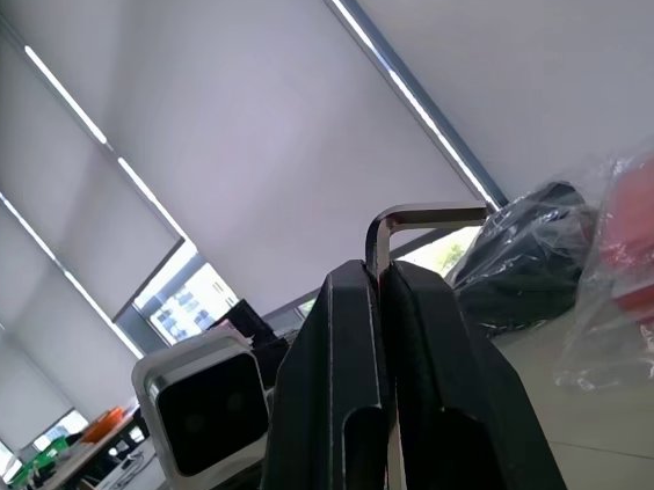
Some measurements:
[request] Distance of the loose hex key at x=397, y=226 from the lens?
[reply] about 104 mm
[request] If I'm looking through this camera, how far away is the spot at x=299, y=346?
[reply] about 72 mm
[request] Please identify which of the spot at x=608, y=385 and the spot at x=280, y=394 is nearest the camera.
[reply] the spot at x=280, y=394
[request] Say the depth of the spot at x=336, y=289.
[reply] about 80 mm
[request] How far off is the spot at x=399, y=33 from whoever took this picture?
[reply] about 1045 mm
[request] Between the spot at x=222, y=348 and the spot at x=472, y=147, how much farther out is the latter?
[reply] about 911 mm
